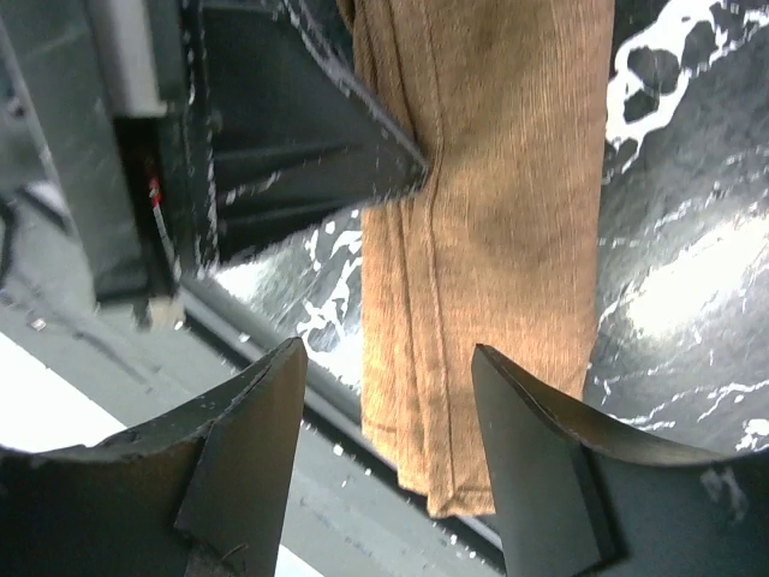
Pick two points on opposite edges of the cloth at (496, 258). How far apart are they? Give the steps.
Physical size ≈ 8.4 cm
Edges: (363, 258), (595, 258)
Size in pixels = 595 - 363 = 232 px
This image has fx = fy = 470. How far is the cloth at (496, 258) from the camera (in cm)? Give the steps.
Distance from the camera = focal length · physical size / size in pixels = 470 · 8.4 / 232 = 17.0 cm
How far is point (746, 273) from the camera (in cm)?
15.7
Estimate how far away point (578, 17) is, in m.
0.125
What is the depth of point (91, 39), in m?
0.063
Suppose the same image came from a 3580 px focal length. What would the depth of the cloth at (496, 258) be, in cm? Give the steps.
Distance from the camera = focal length · physical size / size in pixels = 3580 · 8.4 / 232 = 129.6 cm
